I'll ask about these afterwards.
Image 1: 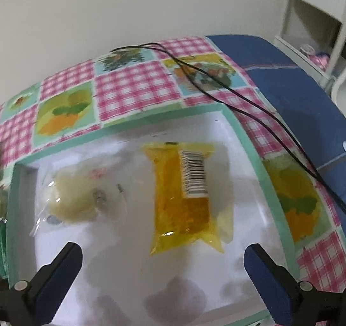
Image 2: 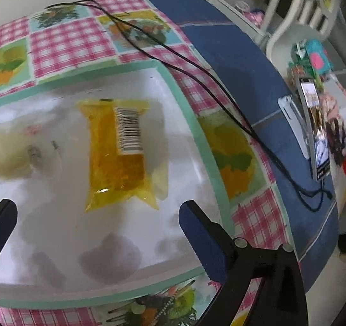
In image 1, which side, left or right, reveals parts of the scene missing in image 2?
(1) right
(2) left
2
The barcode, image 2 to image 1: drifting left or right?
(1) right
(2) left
1
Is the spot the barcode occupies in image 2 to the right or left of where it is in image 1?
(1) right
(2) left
2
